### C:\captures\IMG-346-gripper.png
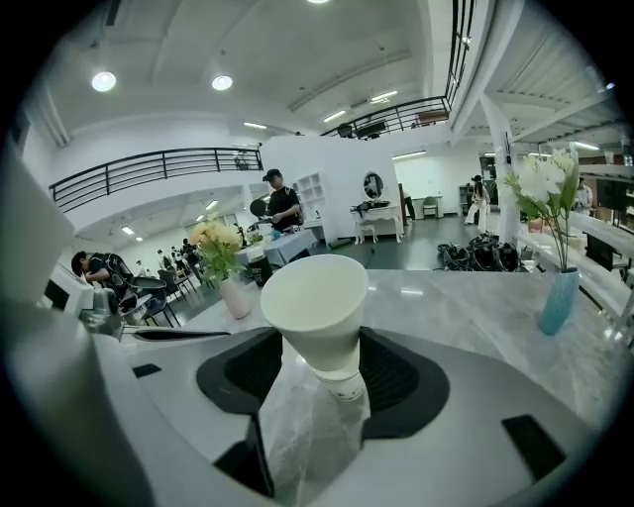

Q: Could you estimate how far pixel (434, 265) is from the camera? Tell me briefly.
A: The range from the camera to pixel (434, 265) is 5.5 ft.
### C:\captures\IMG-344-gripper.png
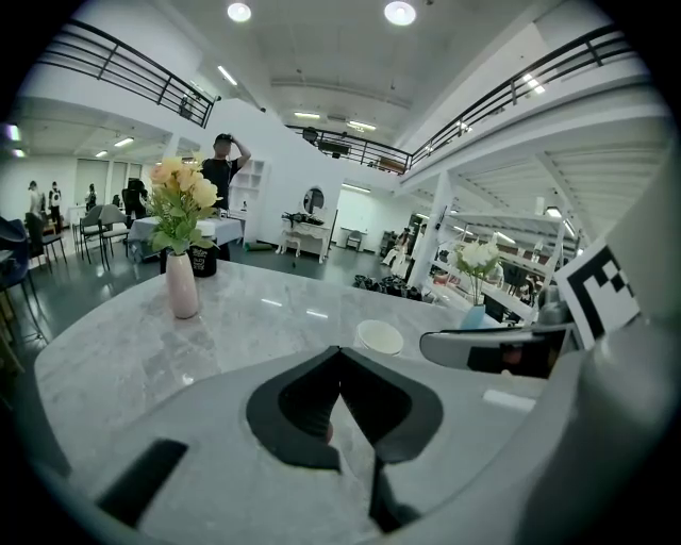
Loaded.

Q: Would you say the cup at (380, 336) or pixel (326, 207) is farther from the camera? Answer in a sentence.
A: Of the cup at (380, 336) and pixel (326, 207), the camera is farther from pixel (326, 207).
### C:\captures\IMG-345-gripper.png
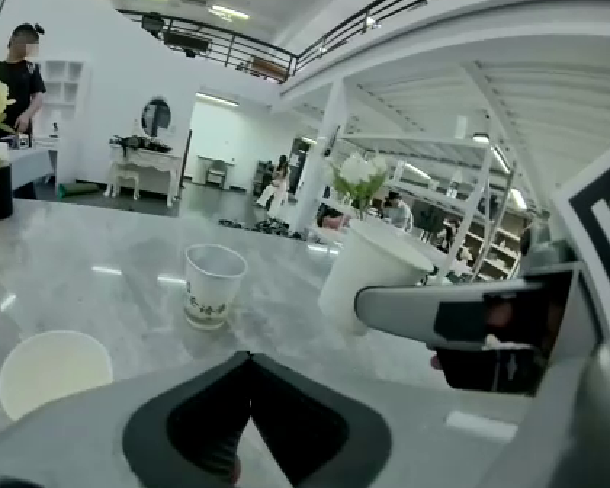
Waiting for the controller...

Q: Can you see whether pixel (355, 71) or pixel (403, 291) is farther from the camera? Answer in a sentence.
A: In terms of distance to the camera, between pixel (355, 71) and pixel (403, 291) the larger belongs to pixel (355, 71).
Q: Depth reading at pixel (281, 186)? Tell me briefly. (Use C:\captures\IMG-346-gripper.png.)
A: The z-distance from the camera to pixel (281, 186) is 6.0 ft.
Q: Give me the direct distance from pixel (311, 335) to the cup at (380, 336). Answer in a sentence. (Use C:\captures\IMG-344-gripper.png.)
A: The straight-line distance between pixel (311, 335) and the cup at (380, 336) is 0.5 ft.
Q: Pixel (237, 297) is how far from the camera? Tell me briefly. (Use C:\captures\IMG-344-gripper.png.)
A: The camera is separated from pixel (237, 297) by 1.2 ft.
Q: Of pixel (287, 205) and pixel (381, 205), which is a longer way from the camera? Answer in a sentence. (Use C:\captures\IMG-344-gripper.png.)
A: Between pixel (287, 205) and pixel (381, 205), the one lying at greater depth is pixel (381, 205).
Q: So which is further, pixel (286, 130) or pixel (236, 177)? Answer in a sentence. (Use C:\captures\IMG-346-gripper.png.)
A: Comparing pixel (236, 177) and pixel (286, 130), the more distant object is pixel (286, 130).
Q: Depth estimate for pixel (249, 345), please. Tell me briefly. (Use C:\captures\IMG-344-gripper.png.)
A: From the lens, pixel (249, 345) is about 0.8 ft away.
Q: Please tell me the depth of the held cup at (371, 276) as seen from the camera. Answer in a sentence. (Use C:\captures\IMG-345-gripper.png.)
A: From where the picture was taken, the held cup at (371, 276) is about 0.5 ft away.
